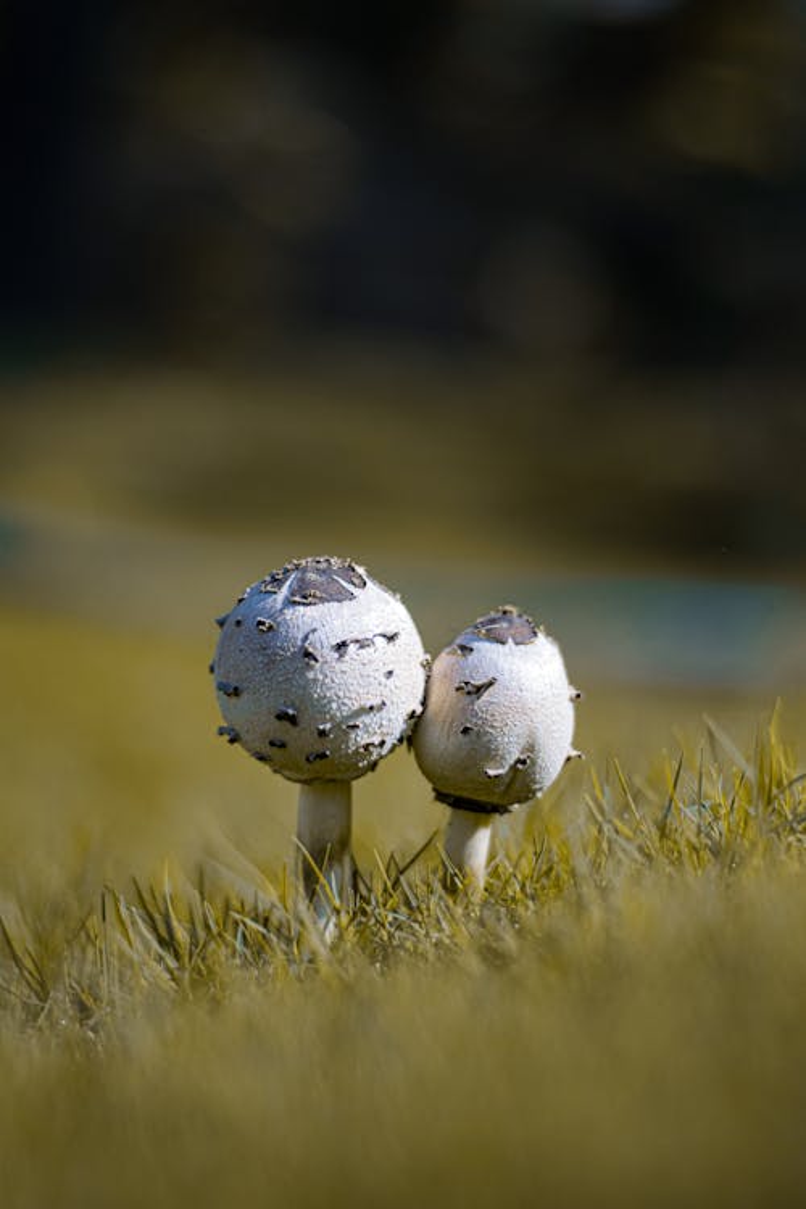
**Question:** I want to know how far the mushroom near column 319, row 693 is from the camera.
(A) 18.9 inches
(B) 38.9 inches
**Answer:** A

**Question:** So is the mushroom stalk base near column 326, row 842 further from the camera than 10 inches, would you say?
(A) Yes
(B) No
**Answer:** A

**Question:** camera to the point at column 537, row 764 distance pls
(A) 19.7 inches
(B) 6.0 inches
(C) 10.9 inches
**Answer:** A

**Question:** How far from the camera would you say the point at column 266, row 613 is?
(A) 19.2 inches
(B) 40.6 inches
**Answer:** A

